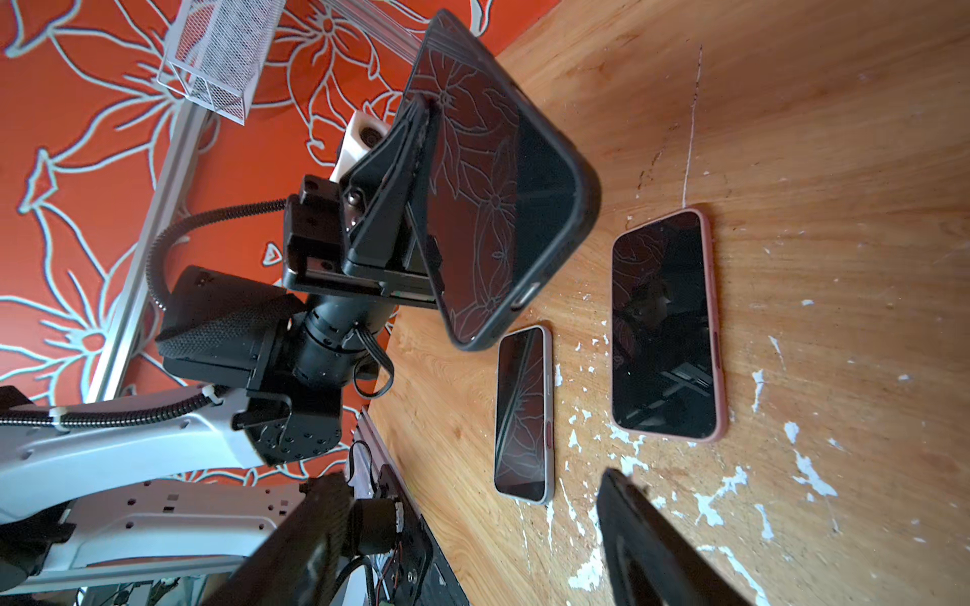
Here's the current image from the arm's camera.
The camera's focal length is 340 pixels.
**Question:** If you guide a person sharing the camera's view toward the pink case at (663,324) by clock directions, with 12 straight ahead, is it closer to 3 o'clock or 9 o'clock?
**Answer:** 3 o'clock

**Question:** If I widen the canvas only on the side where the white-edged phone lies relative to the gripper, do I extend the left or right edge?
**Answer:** right

